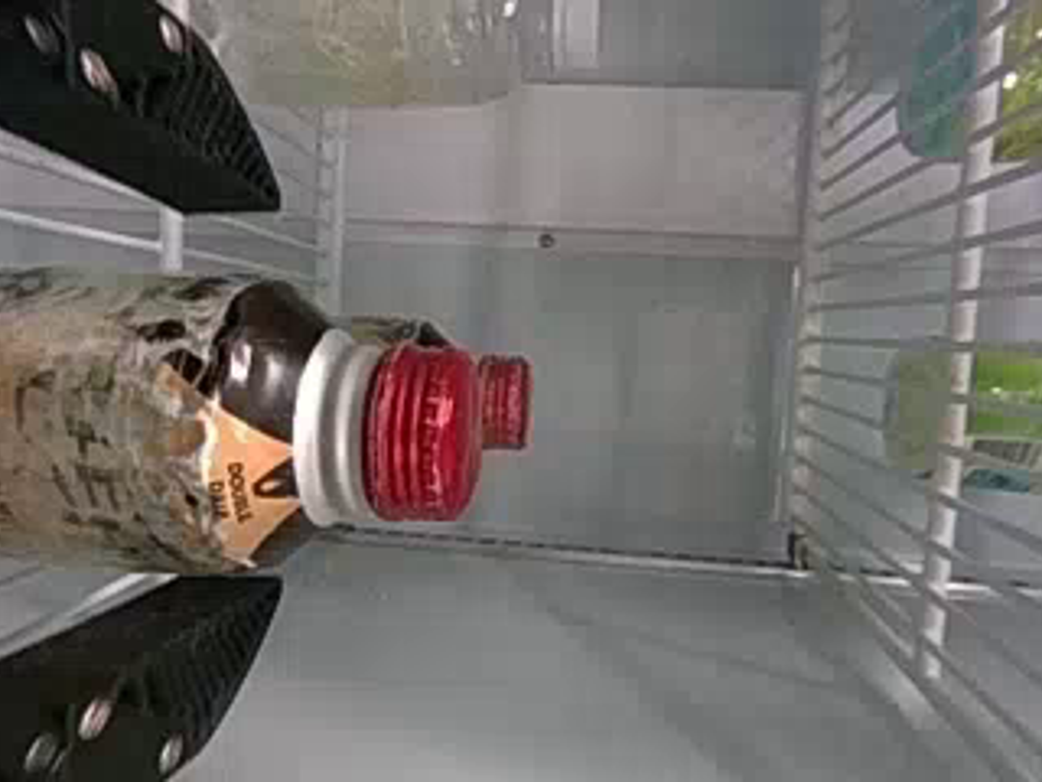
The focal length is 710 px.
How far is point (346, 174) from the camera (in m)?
0.430
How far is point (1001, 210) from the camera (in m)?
0.398
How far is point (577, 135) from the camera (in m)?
0.416
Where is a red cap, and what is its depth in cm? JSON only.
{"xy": [421, 431], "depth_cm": 14.2}
